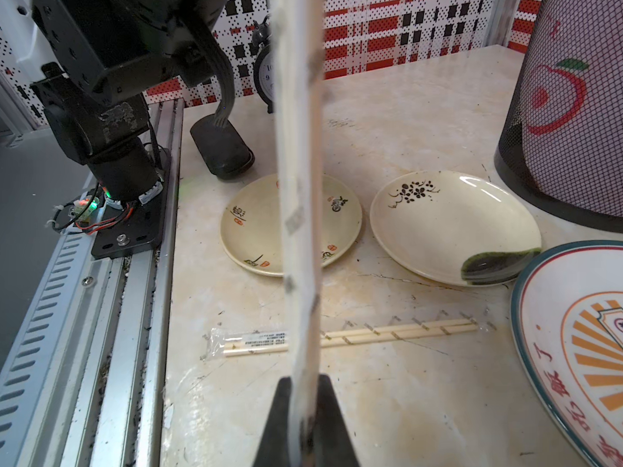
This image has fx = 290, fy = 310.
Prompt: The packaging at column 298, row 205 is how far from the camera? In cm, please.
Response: around 6 centimeters

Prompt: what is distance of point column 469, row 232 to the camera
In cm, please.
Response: around 30 centimeters

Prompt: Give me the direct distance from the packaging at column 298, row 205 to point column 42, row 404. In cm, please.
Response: around 28 centimeters

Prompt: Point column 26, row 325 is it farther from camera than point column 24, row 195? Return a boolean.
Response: false

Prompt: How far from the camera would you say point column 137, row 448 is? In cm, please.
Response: around 19 centimeters

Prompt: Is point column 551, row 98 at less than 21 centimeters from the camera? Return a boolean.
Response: false

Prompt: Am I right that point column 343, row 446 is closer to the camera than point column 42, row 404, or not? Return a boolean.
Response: true

